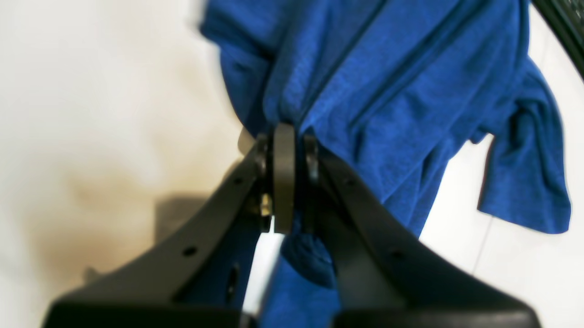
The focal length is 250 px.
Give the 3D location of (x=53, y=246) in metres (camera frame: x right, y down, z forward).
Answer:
(-0.155, 0.053, 0.160)

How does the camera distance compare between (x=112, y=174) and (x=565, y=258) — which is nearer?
(x=112, y=174)

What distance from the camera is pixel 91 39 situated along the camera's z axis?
16.3 centimetres

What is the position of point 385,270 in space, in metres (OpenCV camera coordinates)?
(0.019, 0.022, 0.052)

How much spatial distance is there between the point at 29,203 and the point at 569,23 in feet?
1.55

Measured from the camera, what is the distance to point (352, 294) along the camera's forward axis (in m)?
0.07

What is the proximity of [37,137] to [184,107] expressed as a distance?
0.302ft

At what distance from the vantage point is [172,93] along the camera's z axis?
173mm

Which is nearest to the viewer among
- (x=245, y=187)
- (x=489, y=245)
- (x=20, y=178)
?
(x=245, y=187)

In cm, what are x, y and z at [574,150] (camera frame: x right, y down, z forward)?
(27.9, -1.4, 24.2)

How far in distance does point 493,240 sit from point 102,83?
1.096 feet

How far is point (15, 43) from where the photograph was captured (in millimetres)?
155

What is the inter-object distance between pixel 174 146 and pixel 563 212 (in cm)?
34.2

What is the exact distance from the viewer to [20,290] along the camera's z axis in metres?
0.16

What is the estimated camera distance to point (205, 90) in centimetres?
17.7

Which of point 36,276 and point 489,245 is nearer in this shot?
point 36,276

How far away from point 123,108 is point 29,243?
0.345 ft

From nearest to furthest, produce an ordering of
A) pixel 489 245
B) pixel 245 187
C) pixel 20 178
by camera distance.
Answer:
pixel 245 187 < pixel 20 178 < pixel 489 245

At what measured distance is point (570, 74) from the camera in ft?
0.80

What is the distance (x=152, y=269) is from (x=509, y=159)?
27.7cm

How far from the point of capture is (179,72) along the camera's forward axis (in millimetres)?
174

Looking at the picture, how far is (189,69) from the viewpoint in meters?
0.17
